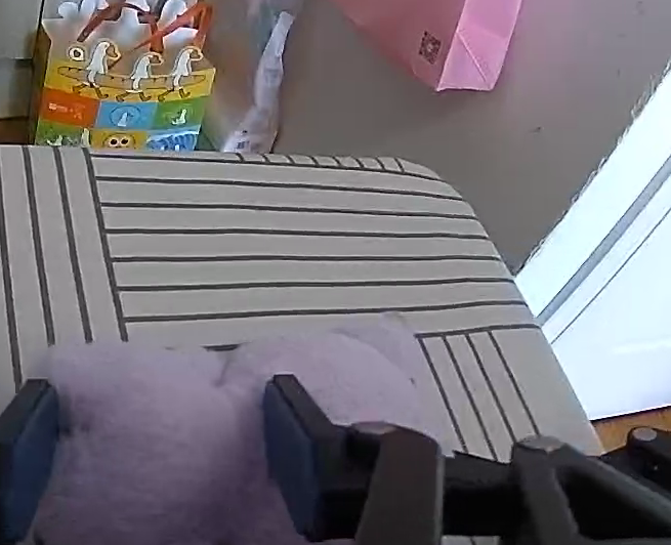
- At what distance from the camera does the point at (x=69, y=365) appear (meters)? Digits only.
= 0.152
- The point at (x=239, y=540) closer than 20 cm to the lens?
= Yep
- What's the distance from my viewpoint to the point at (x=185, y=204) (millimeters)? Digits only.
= 243
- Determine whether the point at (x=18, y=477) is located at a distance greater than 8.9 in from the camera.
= Nope
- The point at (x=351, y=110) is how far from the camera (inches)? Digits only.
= 38.6
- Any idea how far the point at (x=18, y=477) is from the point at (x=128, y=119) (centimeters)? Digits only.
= 99.4
